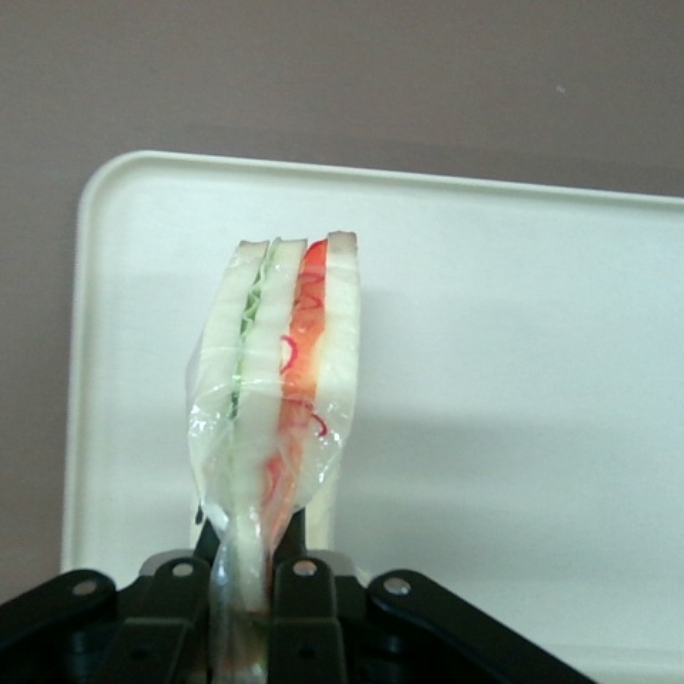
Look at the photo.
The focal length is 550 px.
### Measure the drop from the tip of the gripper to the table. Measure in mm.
134

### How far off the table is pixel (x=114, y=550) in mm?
0

